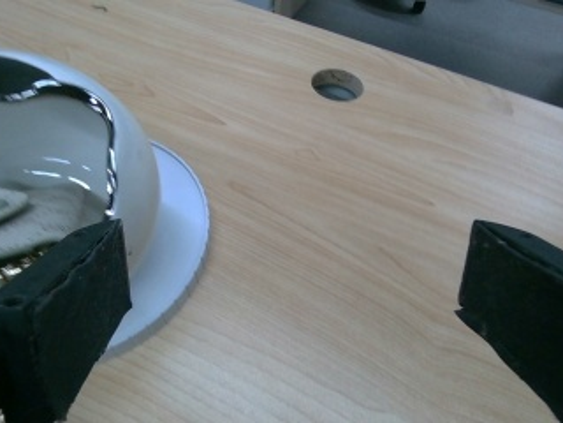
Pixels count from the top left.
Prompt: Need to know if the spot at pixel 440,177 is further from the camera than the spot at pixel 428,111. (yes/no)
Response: no

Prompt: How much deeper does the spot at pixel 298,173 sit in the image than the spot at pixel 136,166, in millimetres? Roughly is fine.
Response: 135 mm

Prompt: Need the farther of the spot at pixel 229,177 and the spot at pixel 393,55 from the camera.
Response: the spot at pixel 393,55

